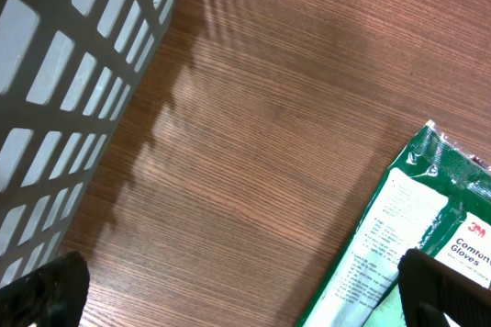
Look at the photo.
Input: Tell me whether the packet sits left of the fingers. (yes/no)
Output: No
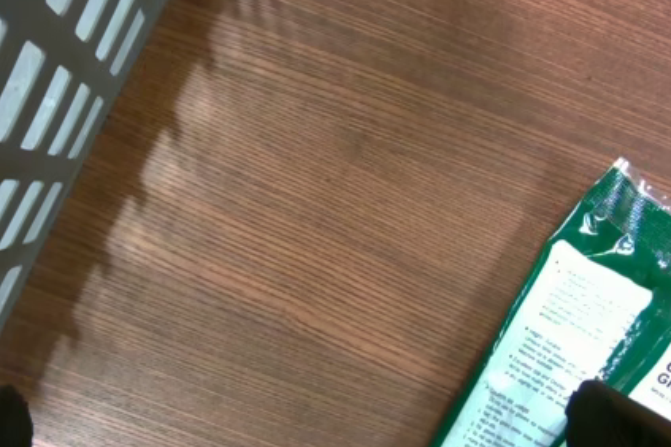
Input: Tell me whether the packet sits left of the fingers. (yes/no)
Output: No
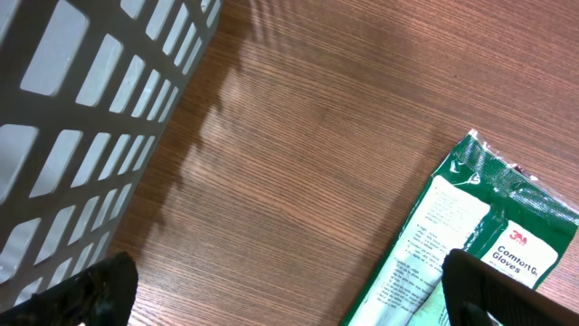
Input: Tell me whether the packet sits left of the fingers. (yes/no)
Output: No
